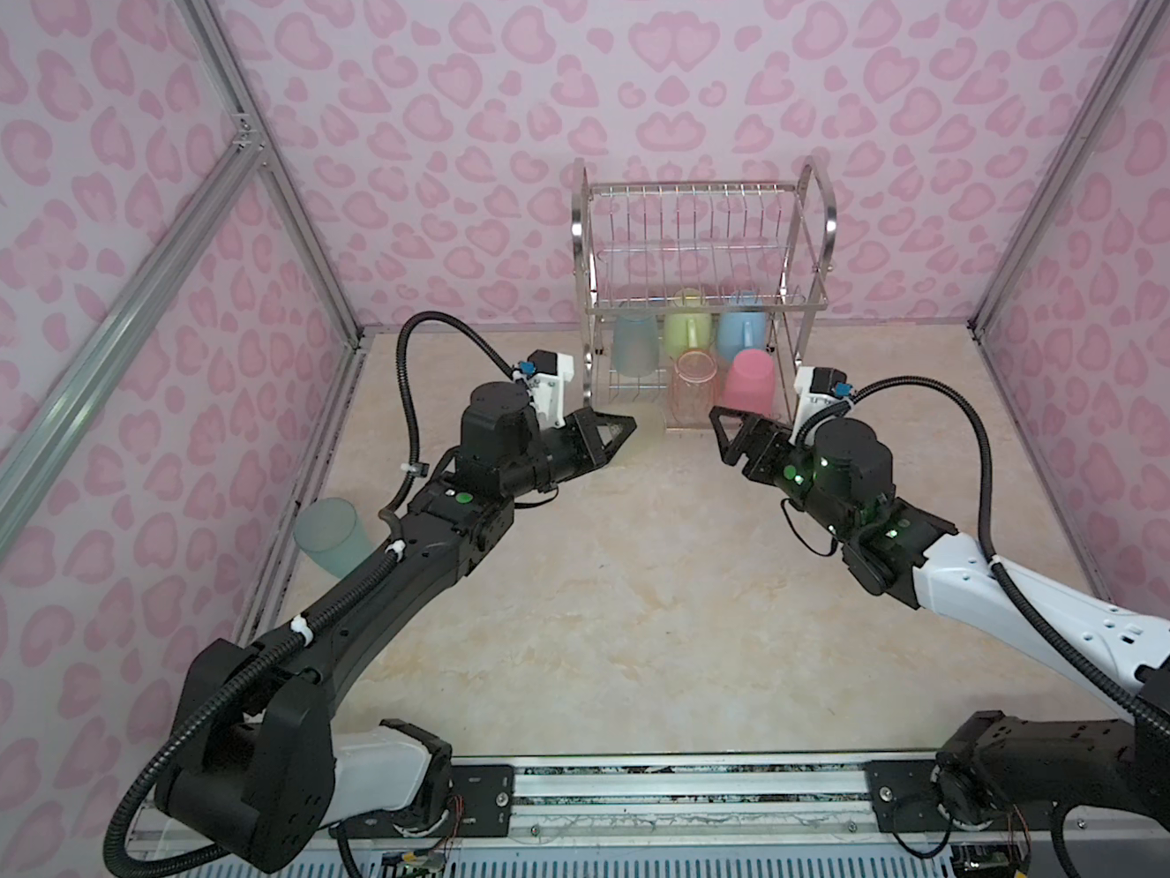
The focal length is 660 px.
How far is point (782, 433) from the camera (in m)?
0.706
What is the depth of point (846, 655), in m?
0.858
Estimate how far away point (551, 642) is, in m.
0.867
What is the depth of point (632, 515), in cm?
98.7
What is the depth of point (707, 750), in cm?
78.9
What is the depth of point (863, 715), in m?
0.815
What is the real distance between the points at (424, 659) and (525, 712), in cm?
15.0
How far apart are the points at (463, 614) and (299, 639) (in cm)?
45.8
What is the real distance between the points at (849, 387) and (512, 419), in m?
0.355
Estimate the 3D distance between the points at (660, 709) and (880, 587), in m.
0.359
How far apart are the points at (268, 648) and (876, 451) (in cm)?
50.8
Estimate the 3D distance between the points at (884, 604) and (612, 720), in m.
0.394
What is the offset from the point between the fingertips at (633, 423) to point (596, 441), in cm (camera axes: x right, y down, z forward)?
-3.9, 1.5, -8.1
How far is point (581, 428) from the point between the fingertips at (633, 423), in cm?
11.0
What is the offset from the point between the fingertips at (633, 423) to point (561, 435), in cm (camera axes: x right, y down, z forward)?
-7.7, 0.8, -8.0
